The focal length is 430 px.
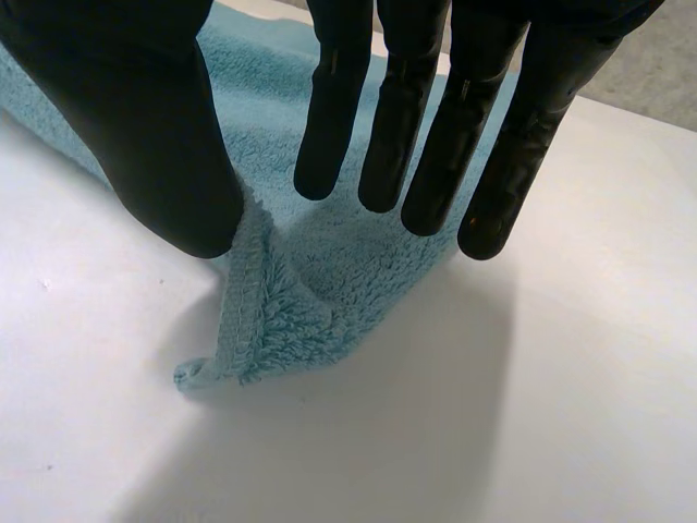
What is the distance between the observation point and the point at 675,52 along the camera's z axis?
0.547 meters

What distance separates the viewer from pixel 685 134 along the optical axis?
0.537 metres

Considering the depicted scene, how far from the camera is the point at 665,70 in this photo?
0.560m

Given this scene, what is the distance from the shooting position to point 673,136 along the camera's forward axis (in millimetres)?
525

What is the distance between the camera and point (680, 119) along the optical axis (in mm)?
582

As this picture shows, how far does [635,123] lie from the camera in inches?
21.34

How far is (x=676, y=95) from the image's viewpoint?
56.9cm

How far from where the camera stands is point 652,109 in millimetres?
586

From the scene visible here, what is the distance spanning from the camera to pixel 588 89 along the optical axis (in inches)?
23.54
